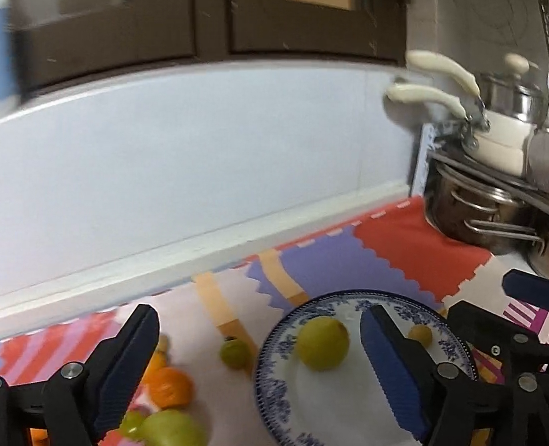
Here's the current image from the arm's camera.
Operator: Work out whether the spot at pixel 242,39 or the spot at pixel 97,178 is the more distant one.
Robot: The spot at pixel 242,39.
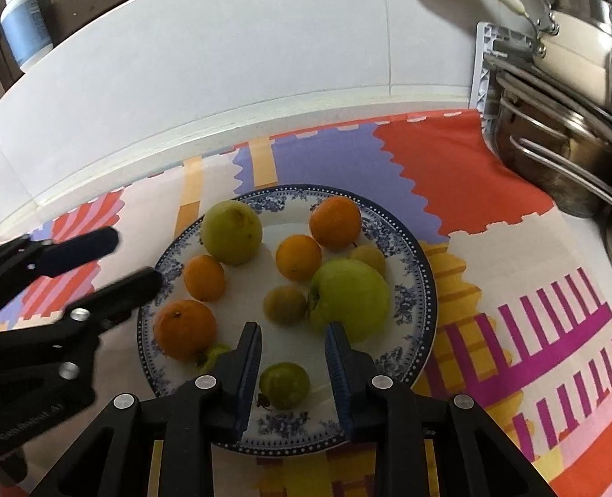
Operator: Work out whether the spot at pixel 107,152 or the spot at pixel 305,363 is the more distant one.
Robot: The spot at pixel 107,152.
